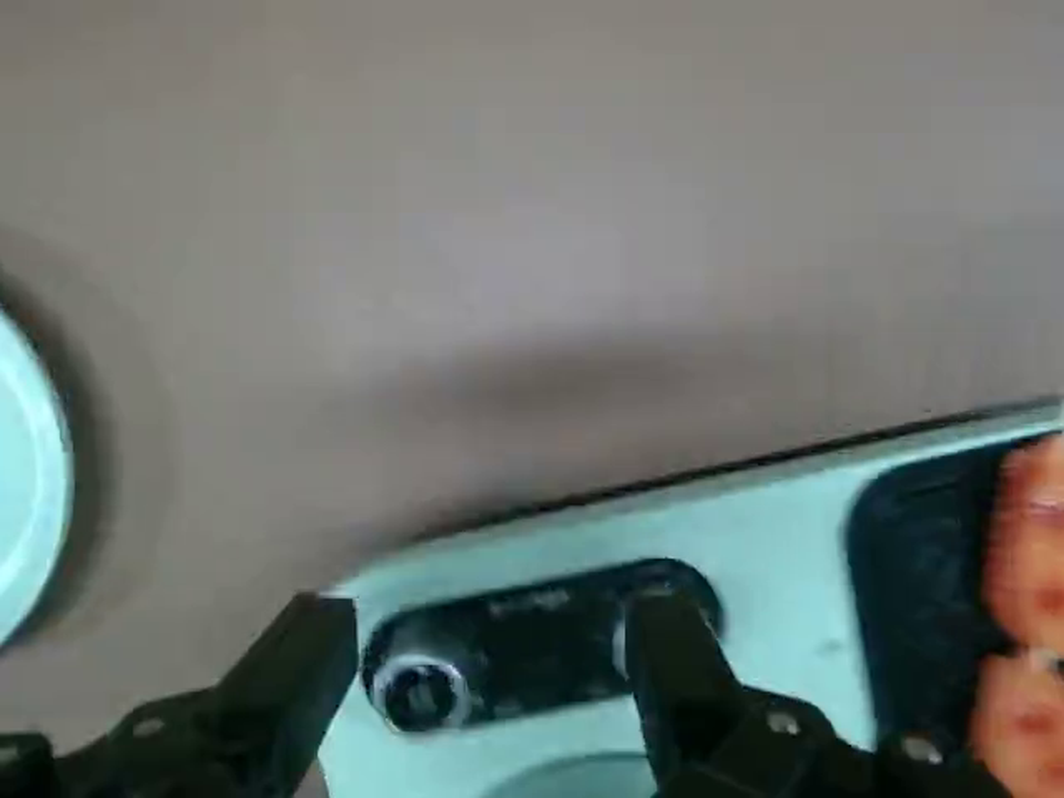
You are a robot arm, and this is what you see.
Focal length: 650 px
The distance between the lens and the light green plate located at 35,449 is 0.27 metres.
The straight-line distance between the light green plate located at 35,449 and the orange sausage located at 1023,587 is 0.38 metres.
